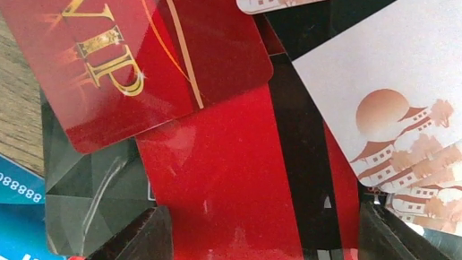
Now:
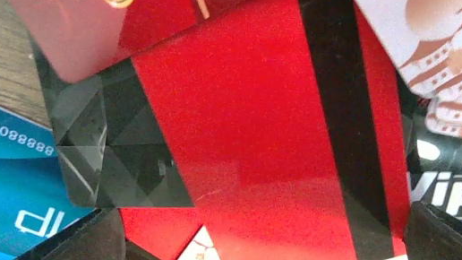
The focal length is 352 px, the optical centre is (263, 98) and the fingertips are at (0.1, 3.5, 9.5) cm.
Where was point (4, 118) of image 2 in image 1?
[1, 165]
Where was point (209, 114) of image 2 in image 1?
[194, 183]
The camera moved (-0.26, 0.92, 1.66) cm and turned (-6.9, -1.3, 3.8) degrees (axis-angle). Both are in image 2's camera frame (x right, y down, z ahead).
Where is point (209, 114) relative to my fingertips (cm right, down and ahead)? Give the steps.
In image 1: (194, 183)
Lens distortion: small
Without the rotation = (194, 183) rotated by (6.9, 1.3, -3.8) degrees = (208, 143)
Disparity in y = 143 - 114 = 29 px
Pixels from centre = 143 - 98 = 45 px
Depth = (focal length * move down - pixels from centre * move ahead) / disparity = (352 * 0.92 - 45 * 1.66) / 29 = (323.84 - 74.7) / 29 = 249.14 / 29 = 8.6 cm
Right of the camera = (x - centre x) * depth / focal length = (209 - 263) * 8.6 / 352 = -1.3 cm
Down from the camera = (y - centre y) * depth / focal length = (114 - 98) * 8.6 / 352 = 0.4 cm
From the fingertips = (right, down, depth) - fingertips = (-1.3, 0.4, 8.6) - (0.1, 3.5, 9.5) = (-1.4, -3.1, -0.9) cm
Is that point where the fingertips would close? no
